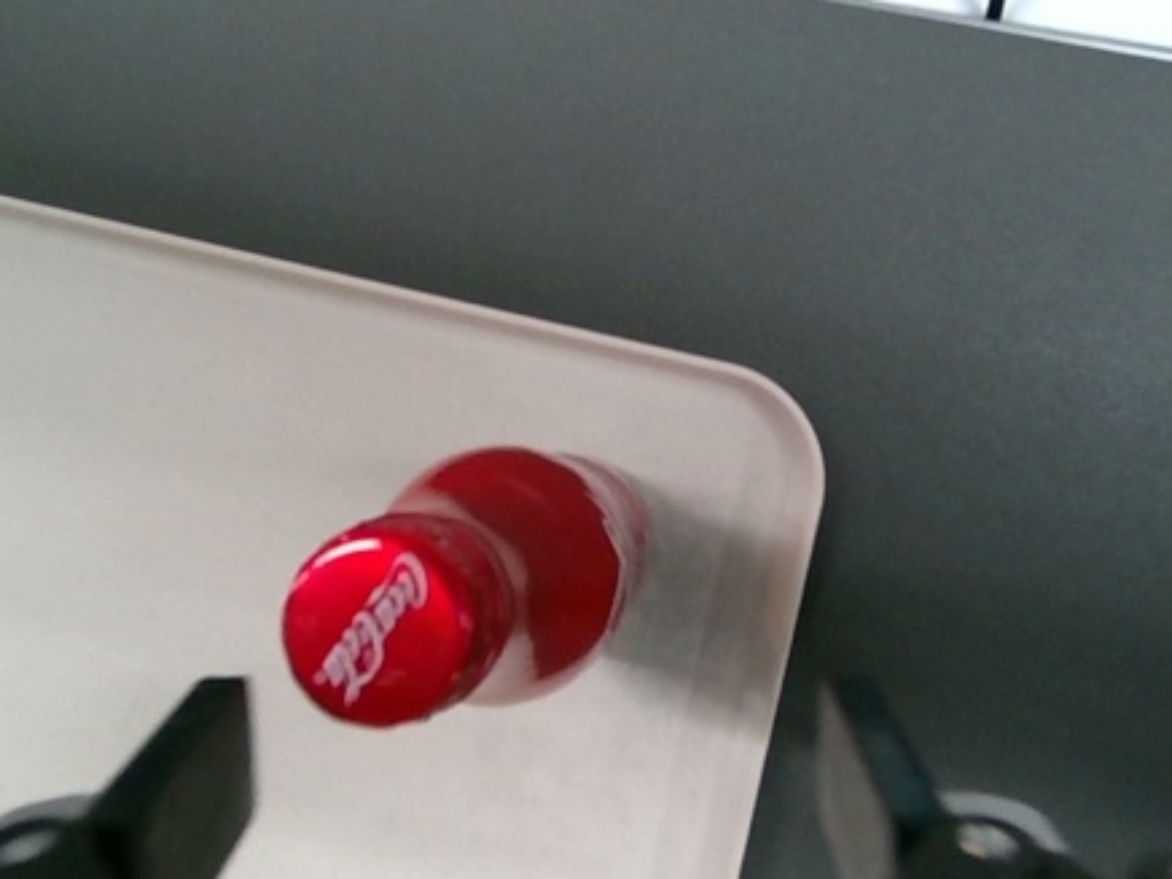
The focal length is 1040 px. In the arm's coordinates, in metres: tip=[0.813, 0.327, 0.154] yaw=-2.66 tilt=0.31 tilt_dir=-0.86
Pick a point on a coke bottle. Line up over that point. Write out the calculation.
Coke bottle: at (450, 603)
Going straight down, the gripper lands at: (551, 673)
Error right in the picture ≈ -0.007 m
Error up in the picture ≈ 0.016 m
Picture right, in the arm's axes = (cos(yaw), sin(yaw)) = (cos(-2.66), sin(-2.66)) = (-0.886, -0.463)
Picture up, in the arm's axes = (-sin(yaw), cos(yaw)) = (0.463, -0.886)
Move = error right × picture right + error up × picture up = -0.007 × (-0.886, -0.463) + 0.016 × (0.463, -0.886) = (0.014, -0.011) m
New position = tip + move = (0.813, 0.327) + (0.014, -0.011) = (0.827, 0.316) m
Distance to move = √(0.014² + (-0.011)²) = 0.018 m
Already lined up (within 0.02 m)? 0.018 < 0.02, so yes
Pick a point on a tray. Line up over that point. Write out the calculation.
Tray: at (44, 428)
Going straight down, the gripper lands at: (551, 673)
Error right in the picture ≈ -0.183 m
Error up in the picture ≈ 0.060 m
Picture right, in the arm's axes = (cos(yaw), sin(yaw)) = (cos(-2.66), sin(-2.66)) = (-0.886, -0.463)
Picture up, in the arm's axes = (-sin(yaw), cos(yaw)) = (0.463, -0.886)
Move = error right × picture right + error up × picture up = -0.183 × (-0.886, -0.463) + 0.060 × (0.463, -0.886) = (0.190, 0.032) m
New position = tip + move = (0.813, 0.327) + (0.190, 0.032) = (1.003, 0.359) m
Distance to move = √(0.190² + 0.032²) = 0.193 m
Already lined up (within 0.02 m)? 0.193 ≥ 0.02, so no
